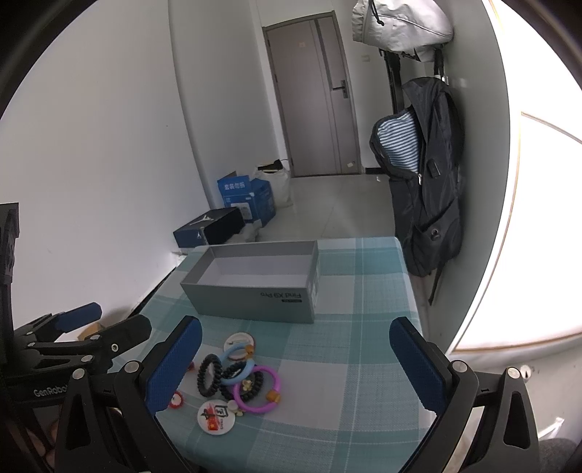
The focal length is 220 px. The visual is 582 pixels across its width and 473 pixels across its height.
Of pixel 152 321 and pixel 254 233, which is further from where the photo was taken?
pixel 254 233

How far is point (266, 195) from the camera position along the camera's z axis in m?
1.560

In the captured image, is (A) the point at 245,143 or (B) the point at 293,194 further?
(B) the point at 293,194

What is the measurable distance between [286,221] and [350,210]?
18.57 inches

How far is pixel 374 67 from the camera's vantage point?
158.8 centimetres

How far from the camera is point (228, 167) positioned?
63.33 inches

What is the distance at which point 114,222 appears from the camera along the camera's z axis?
0.780m

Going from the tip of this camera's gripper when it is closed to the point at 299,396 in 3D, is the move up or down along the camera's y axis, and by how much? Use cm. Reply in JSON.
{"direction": "down", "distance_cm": 10.8}

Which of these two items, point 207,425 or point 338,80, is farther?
point 338,80

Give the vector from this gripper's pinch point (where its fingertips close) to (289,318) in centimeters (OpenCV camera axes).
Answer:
(-1.0, 4.6, 14.4)

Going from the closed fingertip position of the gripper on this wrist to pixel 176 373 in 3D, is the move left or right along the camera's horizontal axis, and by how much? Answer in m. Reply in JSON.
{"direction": "left", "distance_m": 0.050}

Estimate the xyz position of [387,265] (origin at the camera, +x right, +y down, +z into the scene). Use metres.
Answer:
(0.142, 0.020, 0.335)

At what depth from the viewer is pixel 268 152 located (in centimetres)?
222.4

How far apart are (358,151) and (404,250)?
2078 millimetres

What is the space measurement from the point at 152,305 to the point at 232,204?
4.135 feet

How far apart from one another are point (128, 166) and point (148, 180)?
150 mm

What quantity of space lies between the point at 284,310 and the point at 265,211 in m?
1.368

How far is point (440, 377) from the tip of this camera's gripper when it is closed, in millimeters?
87

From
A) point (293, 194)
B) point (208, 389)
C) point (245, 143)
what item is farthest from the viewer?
point (293, 194)

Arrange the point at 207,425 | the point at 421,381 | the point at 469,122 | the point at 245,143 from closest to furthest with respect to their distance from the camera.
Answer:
1. the point at 421,381
2. the point at 207,425
3. the point at 469,122
4. the point at 245,143

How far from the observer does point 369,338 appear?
0.234 meters

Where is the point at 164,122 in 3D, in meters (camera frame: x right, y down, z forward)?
(-0.756, -0.738, 0.953)

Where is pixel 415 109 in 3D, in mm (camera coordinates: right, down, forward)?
(239, -288, 339)

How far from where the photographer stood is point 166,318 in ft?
1.025

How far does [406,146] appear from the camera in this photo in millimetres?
396

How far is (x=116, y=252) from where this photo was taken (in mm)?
801

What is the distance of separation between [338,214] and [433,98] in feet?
3.954
